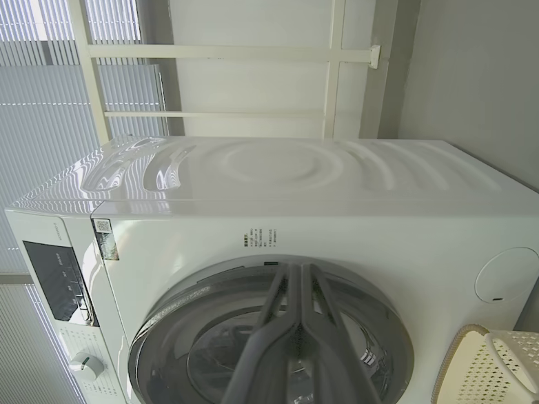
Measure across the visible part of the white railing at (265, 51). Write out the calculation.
Physical size ≈ 89.9 cm
Opposite edges: (78, 57), (379, 48)
Size in pixels = √((379 − 78)² + (57 − 48)²) = 301 px
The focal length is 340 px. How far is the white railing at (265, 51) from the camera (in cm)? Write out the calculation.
Depth = focal length × physical size / size in pixels = 340 × 89.9 / 301 = 101.5 cm
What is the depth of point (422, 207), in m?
0.47
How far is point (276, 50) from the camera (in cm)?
103.6
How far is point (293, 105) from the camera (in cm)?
114.9
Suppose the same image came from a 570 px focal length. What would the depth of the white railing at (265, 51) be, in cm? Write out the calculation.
Depth = focal length × physical size / size in pixels = 570 × 89.9 / 301 = 170.2 cm
